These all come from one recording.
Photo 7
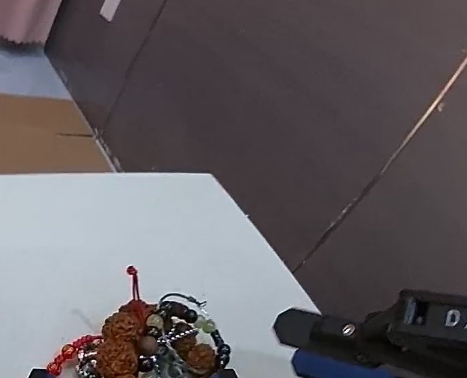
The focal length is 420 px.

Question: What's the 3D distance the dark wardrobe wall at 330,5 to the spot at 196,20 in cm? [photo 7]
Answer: ~36.5 centimetres

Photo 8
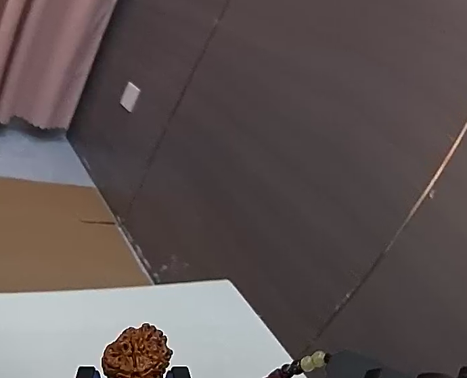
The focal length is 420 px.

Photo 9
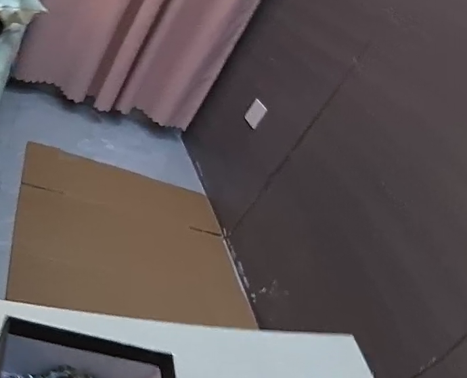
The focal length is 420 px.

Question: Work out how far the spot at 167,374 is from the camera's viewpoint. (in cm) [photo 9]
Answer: ~22.5 centimetres

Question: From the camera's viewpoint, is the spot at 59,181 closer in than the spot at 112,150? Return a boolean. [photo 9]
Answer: true

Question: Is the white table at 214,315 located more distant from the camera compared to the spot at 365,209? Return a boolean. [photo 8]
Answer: false

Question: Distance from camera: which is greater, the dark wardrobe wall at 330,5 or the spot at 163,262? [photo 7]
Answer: the dark wardrobe wall at 330,5

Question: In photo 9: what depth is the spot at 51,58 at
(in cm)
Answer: ~141.4 centimetres

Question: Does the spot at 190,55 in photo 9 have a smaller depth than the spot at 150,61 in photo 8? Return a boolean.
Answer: false

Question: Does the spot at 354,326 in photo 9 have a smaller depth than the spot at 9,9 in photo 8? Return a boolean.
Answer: true

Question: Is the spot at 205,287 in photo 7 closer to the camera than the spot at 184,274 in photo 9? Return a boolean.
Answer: true

